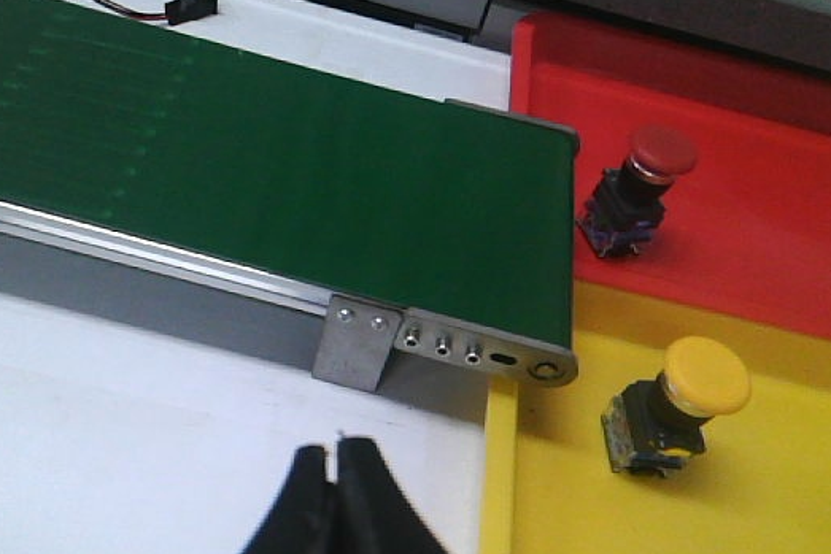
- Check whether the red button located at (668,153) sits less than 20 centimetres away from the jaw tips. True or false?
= False
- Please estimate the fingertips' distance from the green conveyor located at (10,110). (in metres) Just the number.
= 0.331
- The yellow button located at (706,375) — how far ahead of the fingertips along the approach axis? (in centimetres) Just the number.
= 20.1
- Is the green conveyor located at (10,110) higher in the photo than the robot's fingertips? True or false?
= True
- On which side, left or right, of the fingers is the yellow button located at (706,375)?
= right
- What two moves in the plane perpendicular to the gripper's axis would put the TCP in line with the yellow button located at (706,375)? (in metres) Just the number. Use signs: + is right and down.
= 0.160, 0.081
